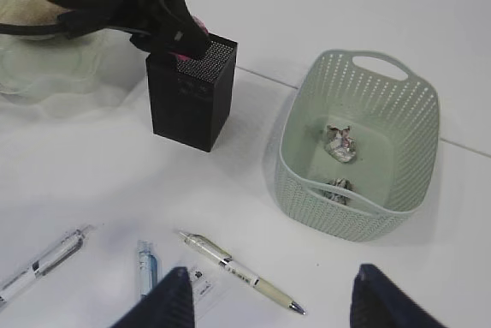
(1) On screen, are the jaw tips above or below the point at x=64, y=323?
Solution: above
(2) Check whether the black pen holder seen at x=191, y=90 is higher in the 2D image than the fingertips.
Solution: yes
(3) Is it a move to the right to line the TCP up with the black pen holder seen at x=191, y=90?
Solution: no
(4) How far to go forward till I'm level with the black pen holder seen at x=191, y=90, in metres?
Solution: 0.329 metres
